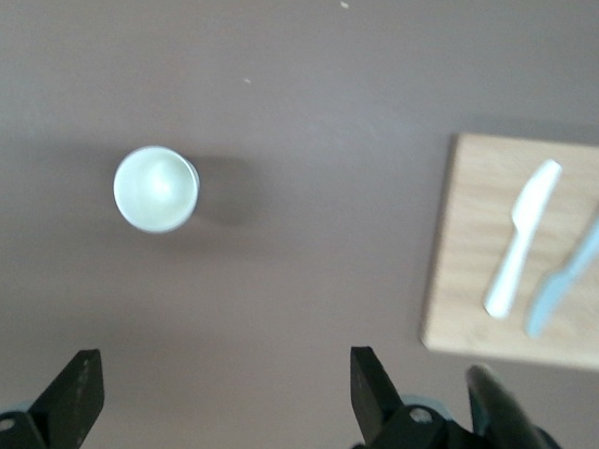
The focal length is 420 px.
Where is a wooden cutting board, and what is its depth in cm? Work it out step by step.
Location: (495, 253)
Edge pixels: (508, 360), (532, 140)
Size in the image = sqrt((532 - 508)**2 + (360 - 140)**2) = 221 px
Actual size ~ 24.2 cm
Distance = focal length * actual size / size in the image = 420 * 24.2 / 221 = 46.0 cm
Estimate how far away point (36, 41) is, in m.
0.447
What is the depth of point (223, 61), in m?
0.442
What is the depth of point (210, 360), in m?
0.486
